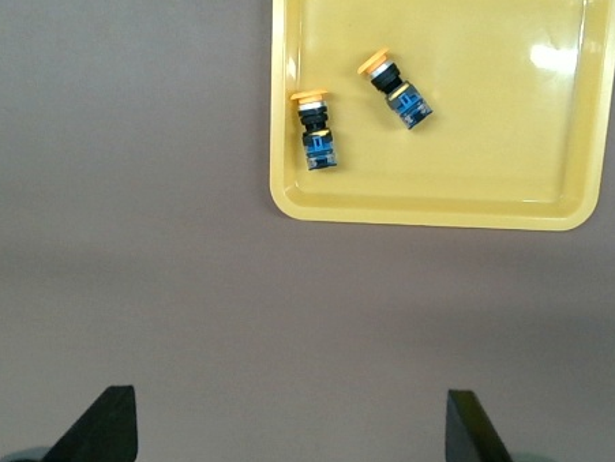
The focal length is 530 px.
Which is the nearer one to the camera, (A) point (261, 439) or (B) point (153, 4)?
(B) point (153, 4)

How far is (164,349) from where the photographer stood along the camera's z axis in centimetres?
61.8

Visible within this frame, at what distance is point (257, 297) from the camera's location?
0.595 metres

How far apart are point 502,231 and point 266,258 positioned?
0.841 feet

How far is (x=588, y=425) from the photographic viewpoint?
1.948ft

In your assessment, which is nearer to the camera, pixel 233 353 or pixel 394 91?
pixel 394 91

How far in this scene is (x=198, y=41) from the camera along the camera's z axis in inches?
21.31

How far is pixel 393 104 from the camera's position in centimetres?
51.0

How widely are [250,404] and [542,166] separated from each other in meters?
0.420

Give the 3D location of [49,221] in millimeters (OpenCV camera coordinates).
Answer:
(-286, -11, 596)

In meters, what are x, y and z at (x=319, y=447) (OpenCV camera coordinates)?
(0.015, 0.254, 0.628)

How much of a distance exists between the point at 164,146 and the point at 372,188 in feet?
0.747

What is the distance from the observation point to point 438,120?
1.772 feet

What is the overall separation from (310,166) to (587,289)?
1.078 feet

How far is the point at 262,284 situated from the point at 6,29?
0.382m

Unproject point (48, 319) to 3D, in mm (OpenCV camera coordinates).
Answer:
(-298, 102, 622)

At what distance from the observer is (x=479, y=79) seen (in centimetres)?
52.7

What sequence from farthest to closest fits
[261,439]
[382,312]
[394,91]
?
[261,439]
[382,312]
[394,91]

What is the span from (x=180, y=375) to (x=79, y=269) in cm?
16.7

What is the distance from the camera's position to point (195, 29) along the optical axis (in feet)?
1.768

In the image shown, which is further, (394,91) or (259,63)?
(259,63)

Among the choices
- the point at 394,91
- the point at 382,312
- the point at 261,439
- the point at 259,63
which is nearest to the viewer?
the point at 394,91

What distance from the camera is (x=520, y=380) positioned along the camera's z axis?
0.589 metres
